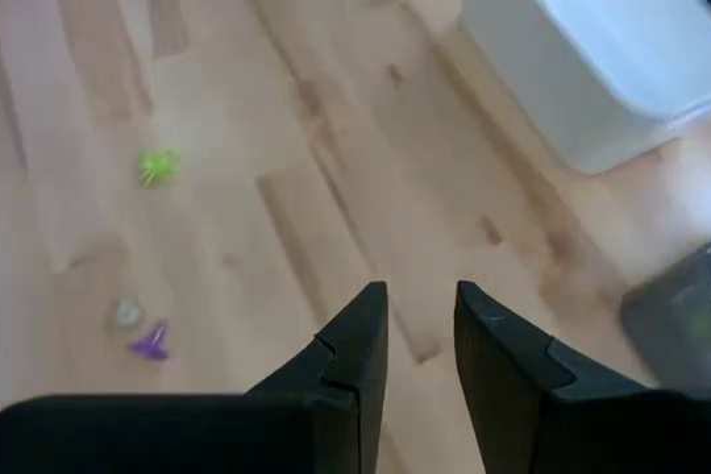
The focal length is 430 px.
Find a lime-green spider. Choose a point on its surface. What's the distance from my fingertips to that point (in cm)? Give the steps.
Where the fingertips would meet: pixel (429, 308), depth ~ 10.9 cm
Lime-green spider: pixel (158, 159), depth ~ 28.6 cm
Forward = object depth - fingertip depth = 28.6 - 10.9 = 17.7 cm
Right of the fingertips ~ -16.5 cm
Down from the fingertips ~ -6.9 cm
Straight-line distance = sqrt(forward**2 + right**2 + down**2) = sqrt(17.7**2 + (-16.5)**2 + (-6.9)**2) = 25.2 cm
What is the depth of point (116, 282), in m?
0.254
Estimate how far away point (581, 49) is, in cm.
24.0
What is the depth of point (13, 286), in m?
0.249
